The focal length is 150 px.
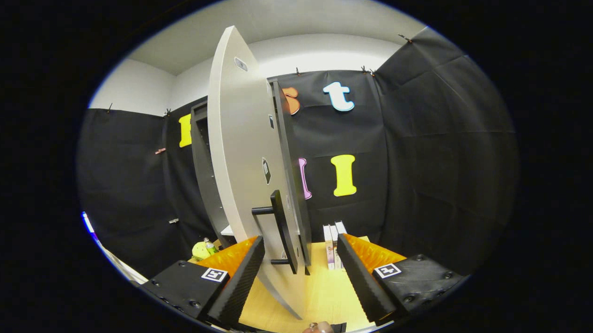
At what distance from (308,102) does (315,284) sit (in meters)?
1.198

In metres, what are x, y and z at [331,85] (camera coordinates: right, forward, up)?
(0.245, 0.932, 0.668)

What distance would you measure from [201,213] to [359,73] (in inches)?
69.30

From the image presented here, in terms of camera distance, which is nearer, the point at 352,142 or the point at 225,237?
the point at 225,237

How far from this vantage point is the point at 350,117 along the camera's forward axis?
941 millimetres

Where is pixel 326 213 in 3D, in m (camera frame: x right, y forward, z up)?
(0.209, 0.996, -0.370)

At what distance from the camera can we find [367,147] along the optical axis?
94.0 centimetres

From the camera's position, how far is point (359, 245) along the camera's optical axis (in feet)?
0.348

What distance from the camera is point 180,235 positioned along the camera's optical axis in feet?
3.081

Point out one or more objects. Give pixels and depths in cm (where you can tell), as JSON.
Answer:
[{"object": "wooden table", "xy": [320, 293]}, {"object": "pale grey door", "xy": [243, 152]}, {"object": "small bottle", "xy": [210, 248], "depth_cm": 65.2}, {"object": "shoe cabinet", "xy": [202, 166], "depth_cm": 56.5}, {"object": "black bar handle", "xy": [282, 232]}]

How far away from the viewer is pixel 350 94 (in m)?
0.925

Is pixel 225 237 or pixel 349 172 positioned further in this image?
pixel 349 172

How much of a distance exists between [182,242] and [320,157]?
145.2cm

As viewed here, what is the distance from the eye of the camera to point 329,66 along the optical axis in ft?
3.137

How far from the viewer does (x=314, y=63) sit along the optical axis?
96.6 cm

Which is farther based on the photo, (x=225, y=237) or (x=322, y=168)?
(x=322, y=168)

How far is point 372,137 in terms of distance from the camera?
93.2cm

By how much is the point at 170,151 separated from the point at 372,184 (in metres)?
1.644
